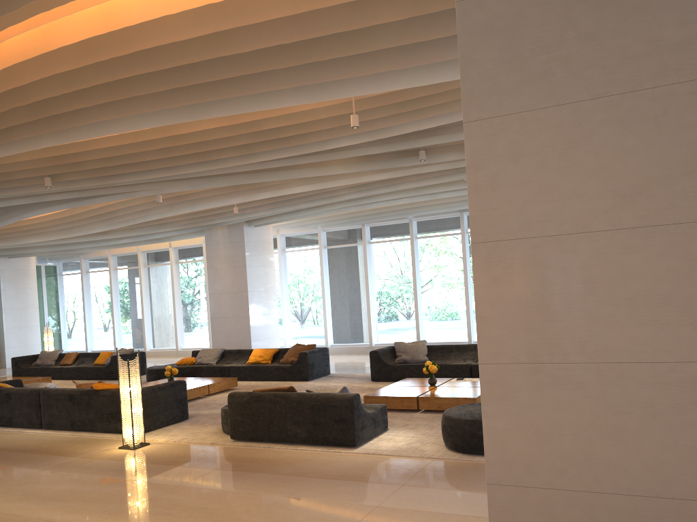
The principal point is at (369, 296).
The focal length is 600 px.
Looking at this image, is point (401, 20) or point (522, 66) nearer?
point (522, 66)

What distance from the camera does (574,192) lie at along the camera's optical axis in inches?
114

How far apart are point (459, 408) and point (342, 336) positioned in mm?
10687

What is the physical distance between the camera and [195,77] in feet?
18.1

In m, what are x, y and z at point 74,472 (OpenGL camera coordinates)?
(-3.03, -1.82, -6.21)

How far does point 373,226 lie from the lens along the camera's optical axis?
1642cm

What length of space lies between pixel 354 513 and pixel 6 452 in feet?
16.8

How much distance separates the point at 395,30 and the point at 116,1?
227cm

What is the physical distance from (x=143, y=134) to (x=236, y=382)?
5.04 m

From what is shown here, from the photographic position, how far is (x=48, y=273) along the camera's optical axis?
21224 mm

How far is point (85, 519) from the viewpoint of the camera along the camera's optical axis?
15.7 ft

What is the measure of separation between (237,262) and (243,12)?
1070cm

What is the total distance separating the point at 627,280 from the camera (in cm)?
281

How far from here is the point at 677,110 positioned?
2.70m

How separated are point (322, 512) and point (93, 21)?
4384 mm

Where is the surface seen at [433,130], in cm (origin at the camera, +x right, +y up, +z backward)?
(82, 210, -768)

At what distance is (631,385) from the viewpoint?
282cm

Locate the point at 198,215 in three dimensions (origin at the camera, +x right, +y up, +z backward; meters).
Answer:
(-3.96, 1.87, -13.99)

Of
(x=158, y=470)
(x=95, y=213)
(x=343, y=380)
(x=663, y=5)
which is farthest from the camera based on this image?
(x=95, y=213)

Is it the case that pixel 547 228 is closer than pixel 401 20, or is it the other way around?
pixel 547 228

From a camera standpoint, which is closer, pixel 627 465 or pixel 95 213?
pixel 627 465

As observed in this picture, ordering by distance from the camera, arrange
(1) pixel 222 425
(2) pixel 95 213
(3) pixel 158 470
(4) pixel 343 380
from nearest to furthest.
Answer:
(3) pixel 158 470 → (1) pixel 222 425 → (4) pixel 343 380 → (2) pixel 95 213

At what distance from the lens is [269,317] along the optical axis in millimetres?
15790
